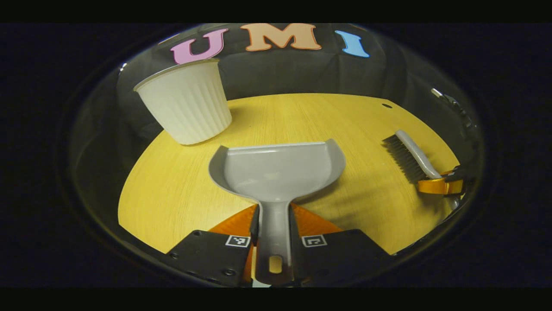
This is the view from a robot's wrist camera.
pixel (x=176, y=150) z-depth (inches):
10.4
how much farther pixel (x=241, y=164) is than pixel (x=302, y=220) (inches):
3.9
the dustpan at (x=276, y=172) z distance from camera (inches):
7.4
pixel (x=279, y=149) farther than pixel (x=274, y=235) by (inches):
4.2
